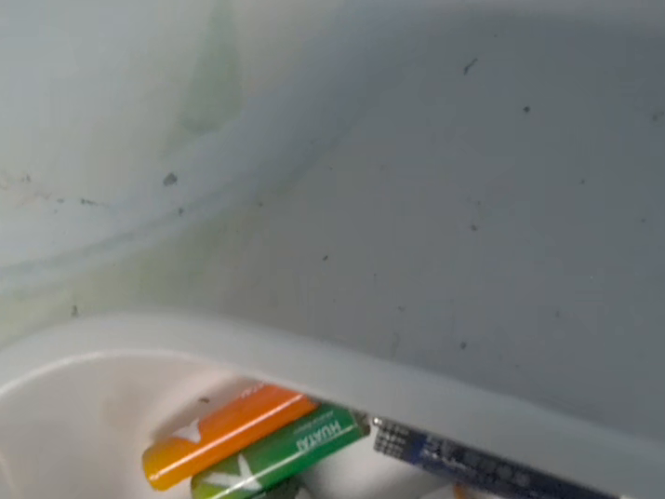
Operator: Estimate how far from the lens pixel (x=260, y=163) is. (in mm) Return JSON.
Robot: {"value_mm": 146}
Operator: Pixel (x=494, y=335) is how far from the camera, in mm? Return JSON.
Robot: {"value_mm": 133}
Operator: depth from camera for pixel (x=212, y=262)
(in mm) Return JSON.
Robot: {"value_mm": 148}
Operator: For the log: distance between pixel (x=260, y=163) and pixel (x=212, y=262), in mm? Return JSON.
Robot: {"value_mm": 24}
